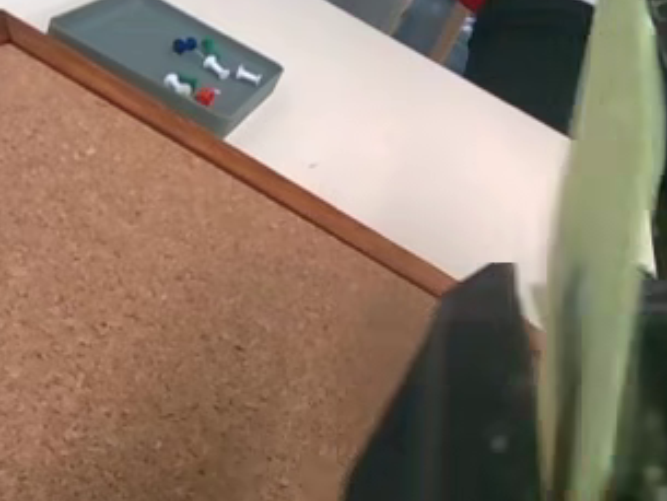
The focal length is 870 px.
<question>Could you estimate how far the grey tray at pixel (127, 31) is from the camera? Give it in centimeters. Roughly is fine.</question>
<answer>Somewhere near 43 centimeters.</answer>
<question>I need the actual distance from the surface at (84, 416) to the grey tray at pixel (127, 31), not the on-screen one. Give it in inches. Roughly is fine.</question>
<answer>10 inches</answer>
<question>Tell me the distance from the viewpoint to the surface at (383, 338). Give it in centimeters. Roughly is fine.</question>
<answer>Estimated at 31 centimeters.</answer>
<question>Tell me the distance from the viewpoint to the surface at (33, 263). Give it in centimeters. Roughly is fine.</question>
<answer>Its depth is about 27 centimeters.</answer>
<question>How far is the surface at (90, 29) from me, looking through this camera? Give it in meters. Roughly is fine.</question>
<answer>I'd estimate 0.42 meters.</answer>
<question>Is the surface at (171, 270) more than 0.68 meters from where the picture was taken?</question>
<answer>No</answer>
